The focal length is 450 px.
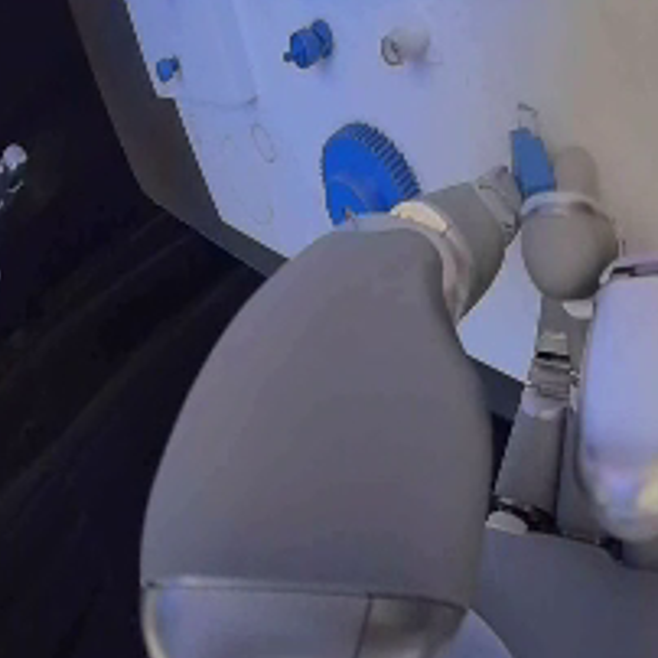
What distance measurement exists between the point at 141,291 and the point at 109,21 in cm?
53.4

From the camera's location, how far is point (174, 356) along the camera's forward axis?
29.69 inches

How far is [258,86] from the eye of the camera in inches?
9.79

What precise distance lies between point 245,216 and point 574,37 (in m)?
0.317

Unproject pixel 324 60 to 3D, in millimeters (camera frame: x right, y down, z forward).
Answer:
(-7, -99, 193)

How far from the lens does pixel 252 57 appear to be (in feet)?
0.779

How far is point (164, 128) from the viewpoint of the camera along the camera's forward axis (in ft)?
1.469

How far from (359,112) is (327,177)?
33mm

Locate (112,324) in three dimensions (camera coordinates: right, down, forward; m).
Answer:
(-0.449, 0.000, 0.885)

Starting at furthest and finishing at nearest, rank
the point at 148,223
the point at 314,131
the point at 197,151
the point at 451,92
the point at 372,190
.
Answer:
the point at 148,223
the point at 197,151
the point at 314,131
the point at 372,190
the point at 451,92

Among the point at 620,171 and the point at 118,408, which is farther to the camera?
the point at 118,408

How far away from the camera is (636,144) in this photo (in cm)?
10.4

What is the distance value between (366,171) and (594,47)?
11.0 centimetres

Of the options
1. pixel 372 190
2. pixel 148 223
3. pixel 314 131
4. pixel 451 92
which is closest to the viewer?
pixel 451 92

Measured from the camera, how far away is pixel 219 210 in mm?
428

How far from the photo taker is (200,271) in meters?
0.864

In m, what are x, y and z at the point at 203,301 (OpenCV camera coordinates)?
(-0.229, -0.037, 0.807)

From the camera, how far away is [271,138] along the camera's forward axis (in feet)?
0.896

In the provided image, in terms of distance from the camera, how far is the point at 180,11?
0.814ft

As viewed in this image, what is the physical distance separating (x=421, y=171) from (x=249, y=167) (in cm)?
17.6

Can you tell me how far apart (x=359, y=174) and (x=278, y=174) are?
0.112m

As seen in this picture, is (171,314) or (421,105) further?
(171,314)

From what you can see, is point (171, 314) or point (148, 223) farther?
point (148, 223)
